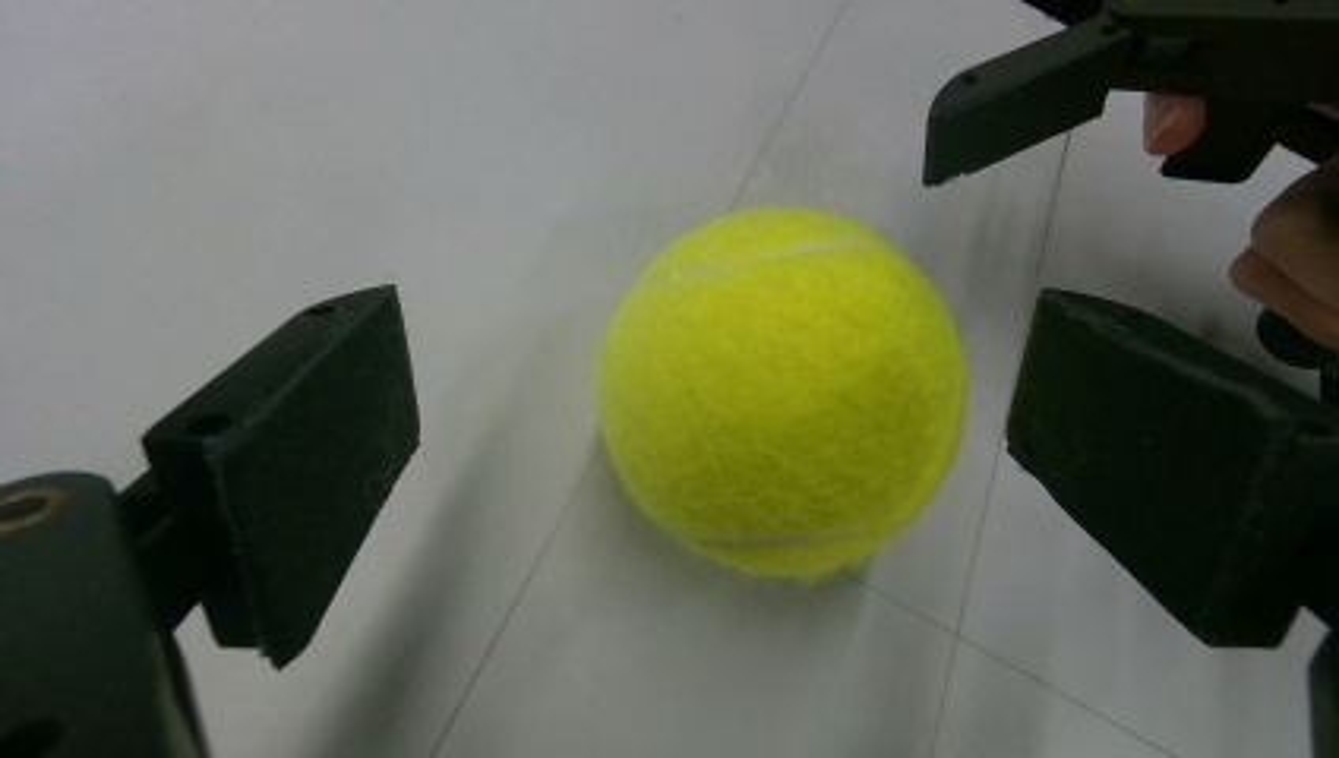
Q1. Looking at the picture, what's the actual width of the ball at pixel x=784, y=390?
A1. 6.1 centimetres

